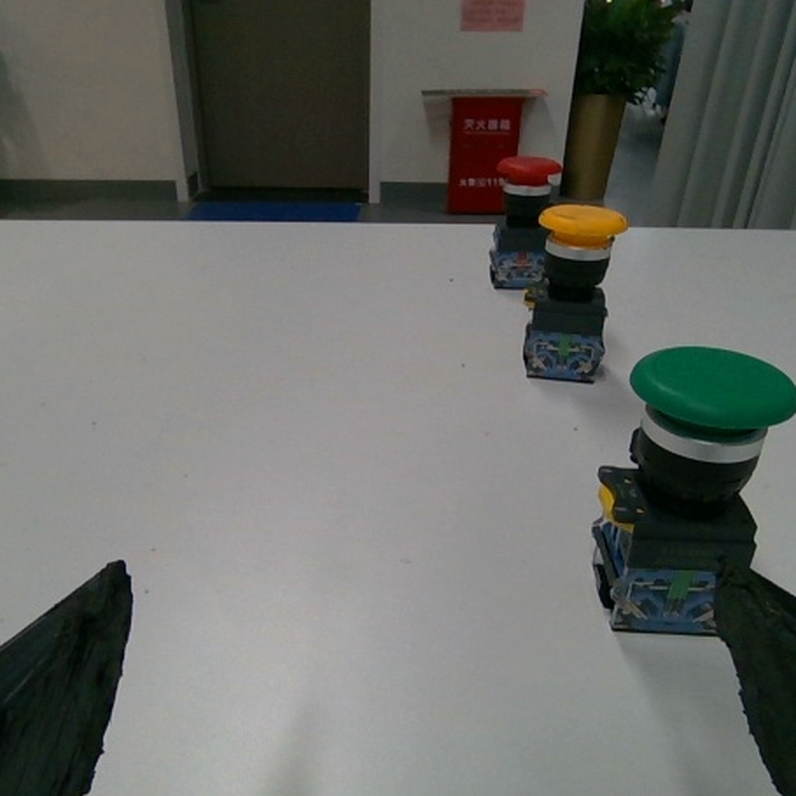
- Gripper needs to go left or right to reach the yellow button at 576,293?
A. left
B. right
- B.
- What's the along-axis gap between the gripper tips and the yellow button at 576,293?
A. 9.1 inches
B. 14.4 inches
- A.
